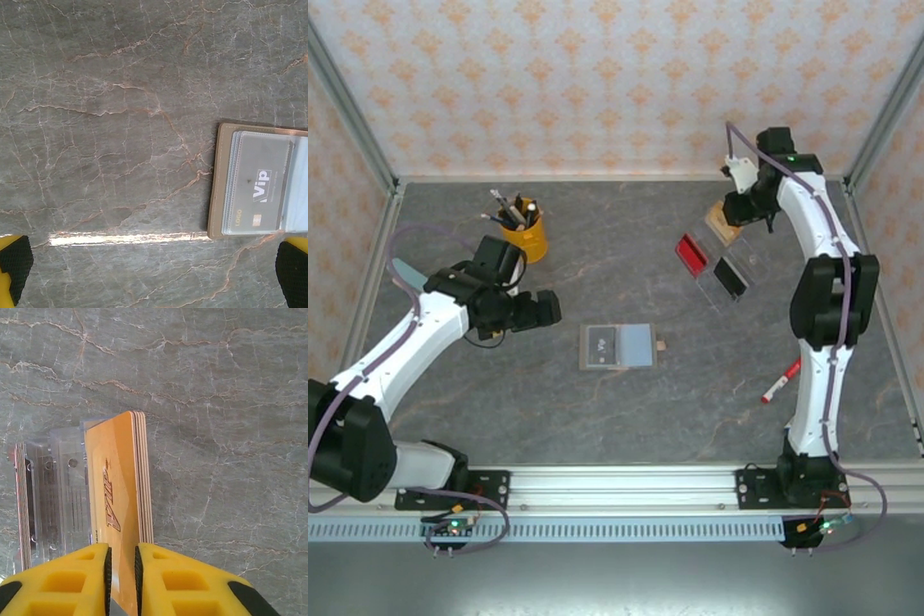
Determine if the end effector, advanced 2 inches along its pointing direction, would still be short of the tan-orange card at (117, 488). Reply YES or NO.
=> NO
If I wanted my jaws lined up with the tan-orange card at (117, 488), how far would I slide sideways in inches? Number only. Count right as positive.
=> -0.1
